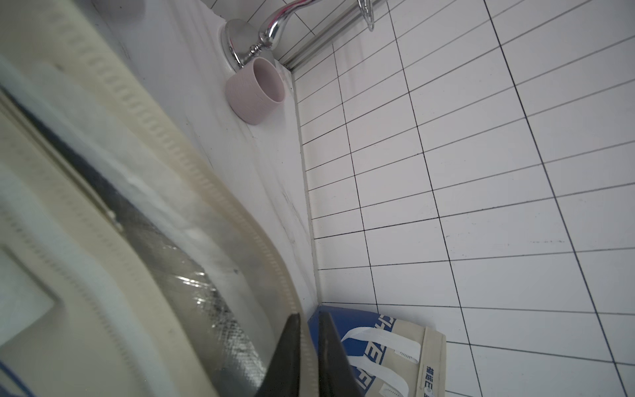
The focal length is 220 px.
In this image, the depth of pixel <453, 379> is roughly 40.3 centimeters.
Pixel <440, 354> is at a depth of 36.6 centimeters.
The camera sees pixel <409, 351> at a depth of 36.5 centimeters.
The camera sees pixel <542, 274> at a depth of 34.9 centimeters.
